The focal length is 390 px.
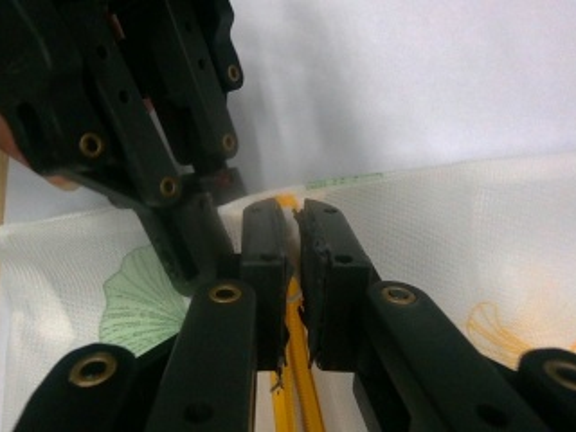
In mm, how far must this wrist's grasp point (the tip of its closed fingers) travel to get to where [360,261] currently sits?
40

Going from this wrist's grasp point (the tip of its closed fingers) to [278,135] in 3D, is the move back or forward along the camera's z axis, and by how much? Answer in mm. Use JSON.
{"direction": "forward", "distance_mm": 59}

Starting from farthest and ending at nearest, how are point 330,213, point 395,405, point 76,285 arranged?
1. point 76,285
2. point 330,213
3. point 395,405

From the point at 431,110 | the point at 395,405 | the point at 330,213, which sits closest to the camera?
the point at 395,405

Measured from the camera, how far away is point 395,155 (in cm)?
17.3

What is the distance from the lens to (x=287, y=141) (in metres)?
0.171

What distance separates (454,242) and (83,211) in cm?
14.3

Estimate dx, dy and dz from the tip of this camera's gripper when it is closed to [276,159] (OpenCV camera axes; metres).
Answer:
(-0.003, -0.030, 0.054)

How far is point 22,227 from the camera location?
0.436 ft

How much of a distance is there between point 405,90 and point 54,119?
0.155 metres

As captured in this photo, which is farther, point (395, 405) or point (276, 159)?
point (276, 159)

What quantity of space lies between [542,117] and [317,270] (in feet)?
0.540

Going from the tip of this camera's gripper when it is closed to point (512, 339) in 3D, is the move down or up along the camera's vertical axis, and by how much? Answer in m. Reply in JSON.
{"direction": "down", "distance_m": 0.037}

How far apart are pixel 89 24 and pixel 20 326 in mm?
104

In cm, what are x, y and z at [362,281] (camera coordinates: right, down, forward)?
(1.4, 1.2, 7.5)

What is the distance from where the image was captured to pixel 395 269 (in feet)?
0.448

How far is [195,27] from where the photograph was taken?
0.397 feet

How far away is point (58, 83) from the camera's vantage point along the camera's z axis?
0.079 metres

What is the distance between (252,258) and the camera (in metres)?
0.075

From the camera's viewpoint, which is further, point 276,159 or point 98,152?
point 276,159

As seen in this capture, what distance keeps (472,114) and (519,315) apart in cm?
9.0

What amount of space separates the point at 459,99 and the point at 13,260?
0.655ft

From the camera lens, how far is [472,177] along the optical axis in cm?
16.8

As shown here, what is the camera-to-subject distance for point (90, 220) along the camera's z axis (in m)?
0.138

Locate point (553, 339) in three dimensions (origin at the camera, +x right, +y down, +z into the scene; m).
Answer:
(0.093, 0.044, 0.147)

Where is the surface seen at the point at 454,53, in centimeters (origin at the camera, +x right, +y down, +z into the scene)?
(8.2, -8.1, 20.1)

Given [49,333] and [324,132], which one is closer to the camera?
[49,333]
